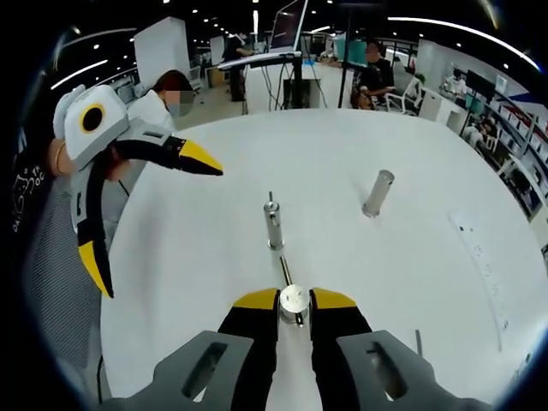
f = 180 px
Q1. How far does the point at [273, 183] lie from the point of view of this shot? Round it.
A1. 27 cm.

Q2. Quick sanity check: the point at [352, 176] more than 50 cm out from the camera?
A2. No.

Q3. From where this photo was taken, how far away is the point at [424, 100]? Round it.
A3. 205 cm.

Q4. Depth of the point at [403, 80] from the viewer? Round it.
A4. 154 cm.

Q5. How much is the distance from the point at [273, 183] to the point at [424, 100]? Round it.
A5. 356 cm.

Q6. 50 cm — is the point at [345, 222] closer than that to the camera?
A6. Yes.

